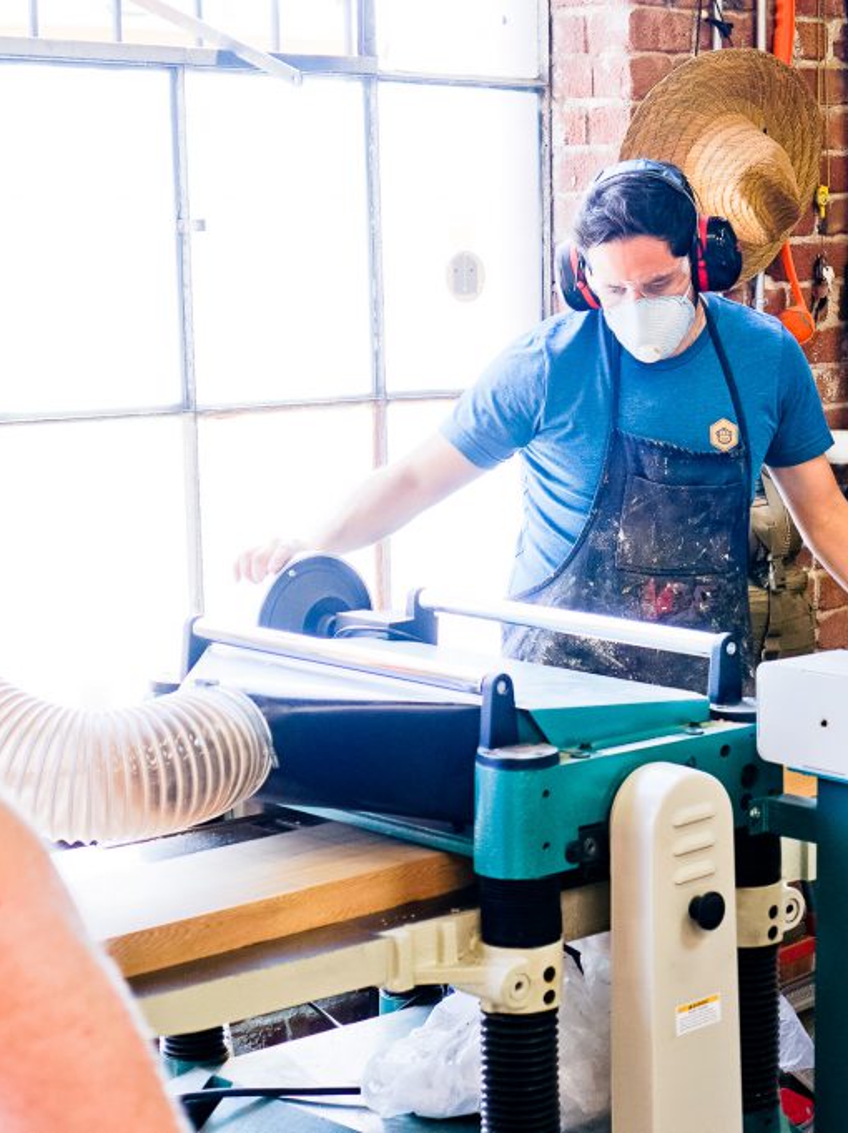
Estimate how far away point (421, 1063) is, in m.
1.87
